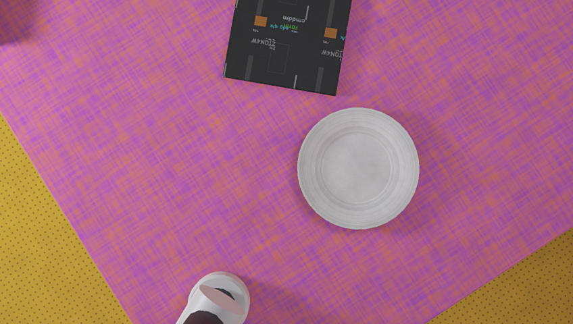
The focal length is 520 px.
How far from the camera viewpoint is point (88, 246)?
0.766 m

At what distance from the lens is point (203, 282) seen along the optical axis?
2.389ft

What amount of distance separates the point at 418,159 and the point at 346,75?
0.163 m

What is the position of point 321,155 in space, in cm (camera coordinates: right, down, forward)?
(5.2, -0.9, 76.4)

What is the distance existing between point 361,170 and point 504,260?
247mm

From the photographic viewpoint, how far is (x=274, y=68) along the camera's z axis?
2.510ft

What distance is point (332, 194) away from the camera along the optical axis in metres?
0.763

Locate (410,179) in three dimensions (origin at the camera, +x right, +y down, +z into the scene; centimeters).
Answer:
(17.8, 2.6, 75.2)

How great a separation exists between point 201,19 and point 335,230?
371 millimetres

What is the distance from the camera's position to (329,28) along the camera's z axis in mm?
767

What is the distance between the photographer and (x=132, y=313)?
0.761 meters

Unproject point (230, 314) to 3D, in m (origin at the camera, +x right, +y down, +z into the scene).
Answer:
(-0.065, 0.176, 0.602)

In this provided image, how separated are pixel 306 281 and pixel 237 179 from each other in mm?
179

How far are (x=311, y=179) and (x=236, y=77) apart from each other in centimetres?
18.5

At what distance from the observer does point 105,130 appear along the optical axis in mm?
773

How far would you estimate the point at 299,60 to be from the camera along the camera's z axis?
765 mm

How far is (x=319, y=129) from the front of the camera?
0.755 metres

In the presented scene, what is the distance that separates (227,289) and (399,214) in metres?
0.271
